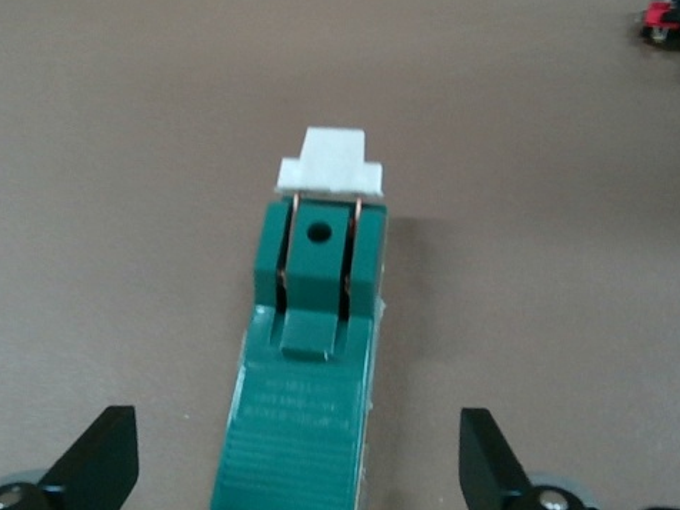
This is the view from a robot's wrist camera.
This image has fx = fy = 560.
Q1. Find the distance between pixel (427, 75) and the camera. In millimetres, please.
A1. Estimated at 285 mm.

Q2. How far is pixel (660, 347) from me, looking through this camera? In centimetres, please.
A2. 21.5 cm from the camera.

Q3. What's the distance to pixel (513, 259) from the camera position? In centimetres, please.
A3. Maybe 23.5 cm.

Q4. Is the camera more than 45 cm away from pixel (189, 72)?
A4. no

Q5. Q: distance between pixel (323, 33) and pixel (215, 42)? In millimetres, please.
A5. Approximately 60 mm.

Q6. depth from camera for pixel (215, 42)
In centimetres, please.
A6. 30.1 cm or so.

